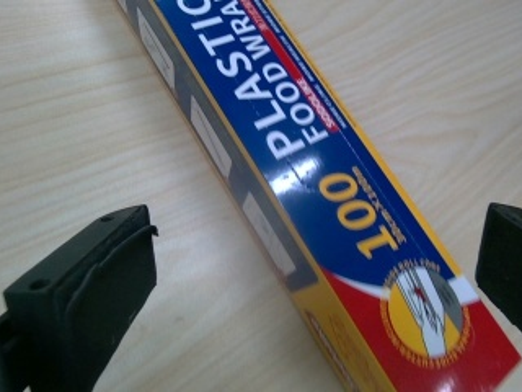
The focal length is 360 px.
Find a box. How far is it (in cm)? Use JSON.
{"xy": [408, 334], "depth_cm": 12.2}
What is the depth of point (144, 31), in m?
0.18
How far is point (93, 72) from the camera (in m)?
0.18
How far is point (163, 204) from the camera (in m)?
0.17
